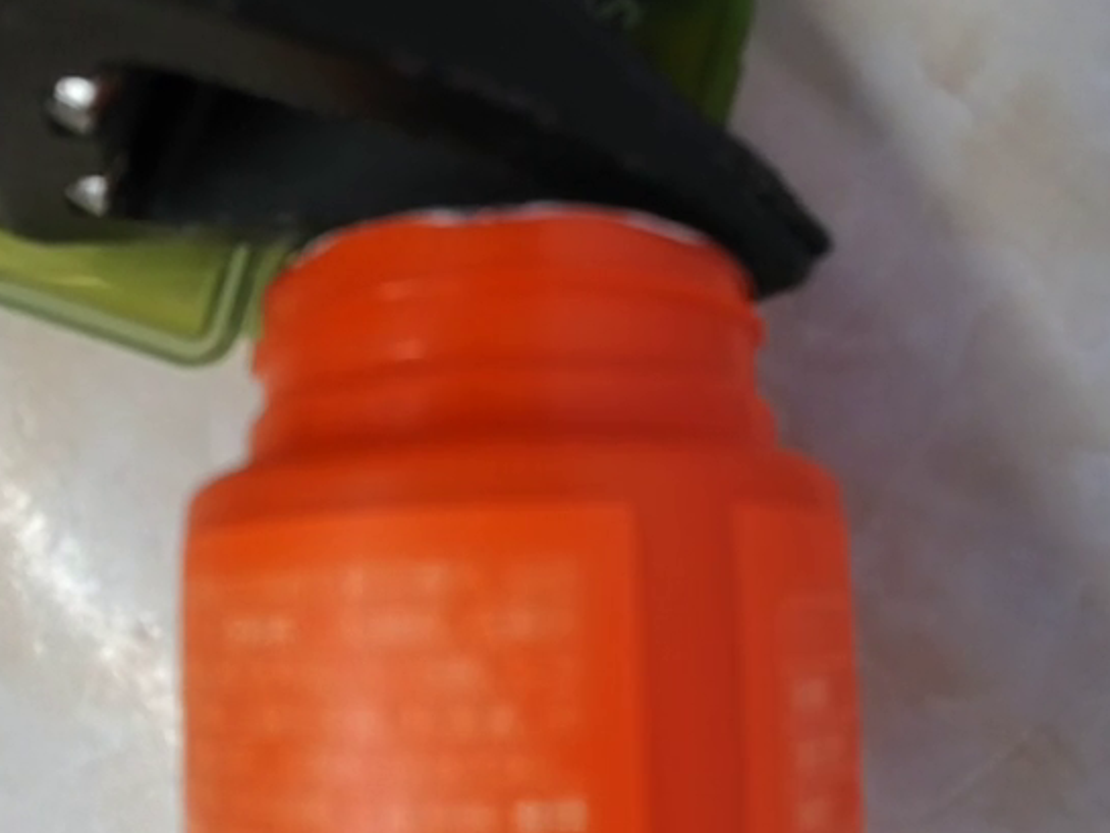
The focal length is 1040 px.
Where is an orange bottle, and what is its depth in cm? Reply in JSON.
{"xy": [522, 650], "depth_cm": 5.7}
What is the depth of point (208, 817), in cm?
6.6
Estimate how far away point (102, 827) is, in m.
0.133
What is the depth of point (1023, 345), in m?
0.123
